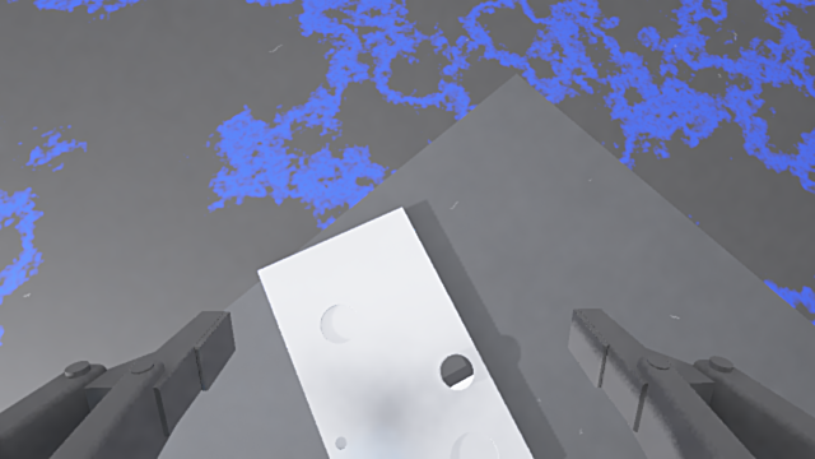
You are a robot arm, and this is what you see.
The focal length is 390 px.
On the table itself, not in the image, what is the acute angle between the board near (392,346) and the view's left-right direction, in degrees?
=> 64 deg
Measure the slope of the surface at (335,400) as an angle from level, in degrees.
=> 0 deg
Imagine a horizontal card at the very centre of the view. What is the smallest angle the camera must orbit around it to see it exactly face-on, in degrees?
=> 19 deg
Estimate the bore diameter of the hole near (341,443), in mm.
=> 7 millimeters
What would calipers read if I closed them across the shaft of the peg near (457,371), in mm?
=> 21 millimeters
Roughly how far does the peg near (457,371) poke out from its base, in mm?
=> 8 millimeters
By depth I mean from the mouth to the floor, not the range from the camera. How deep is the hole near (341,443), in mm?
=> 4 millimeters
